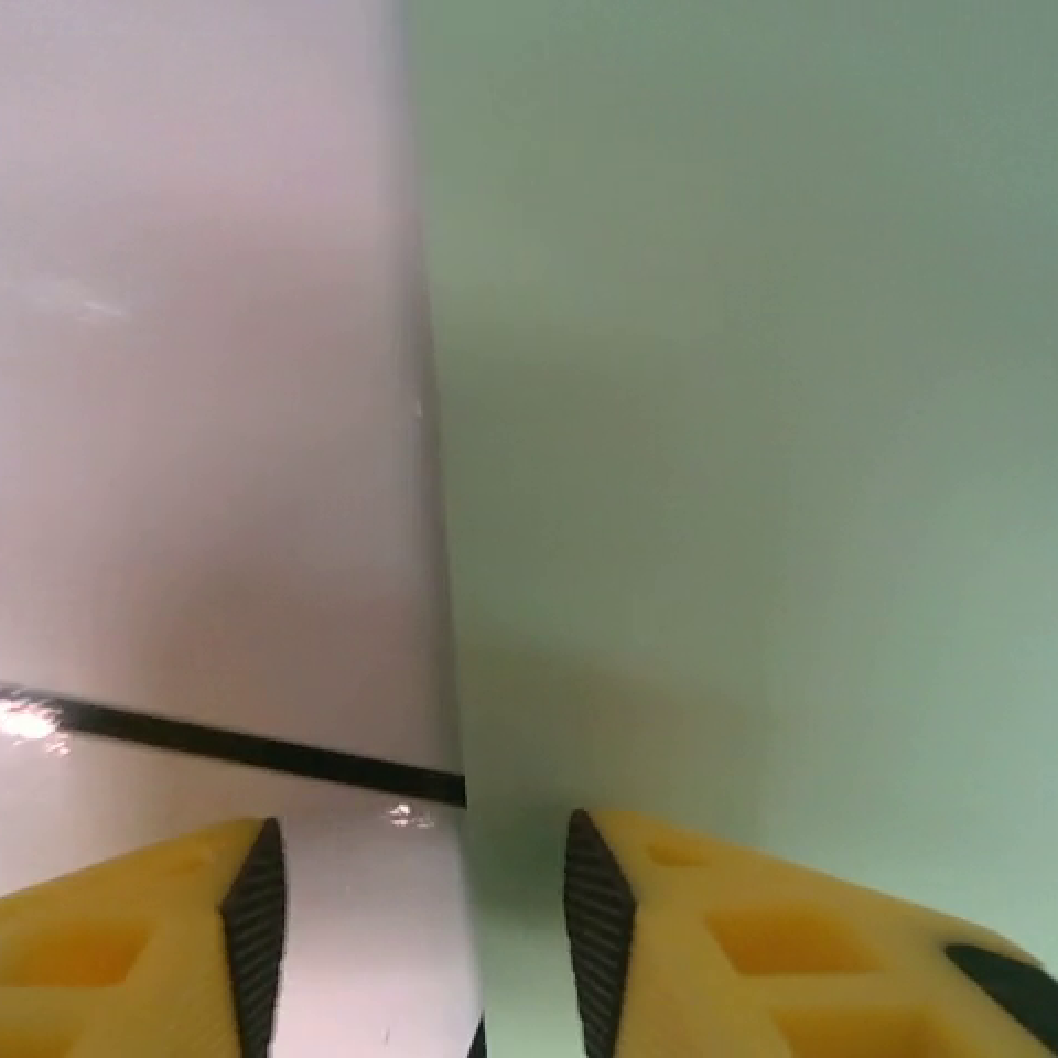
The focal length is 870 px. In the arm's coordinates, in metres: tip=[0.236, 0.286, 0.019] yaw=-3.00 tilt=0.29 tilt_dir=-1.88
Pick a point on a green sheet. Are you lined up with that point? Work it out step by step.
Green sheet: at (772, 254)
Going straight down, the gripper lands at: (413, 808)
Offset right in the picture ≈ 0.040 m
Offset up in the picture ≈ 0.063 m
Picture right, in the arm's axes = (cos(yaw), sin(yaw)) = (cos(-3.00), sin(-3.00)) = (-0.990, -0.141)
Picture up, in the arm's axes = (-sin(yaw), cos(yaw)) = (0.141, -0.990)
Move = offset right * picture right + offset up * picture up = 0.040 * (-0.990, -0.141) + 0.063 * (0.141, -0.990) = (-0.031, -0.068) m
Target = tip + move = (0.236, 0.286) + (-0.031, -0.068) = (0.205, 0.218) m
Distance to move = sqrt((-0.031)^2 + (-0.068)^2) = 0.075 m
Lined up (within 0.02 m)? 0.075 >= 0.02, so no
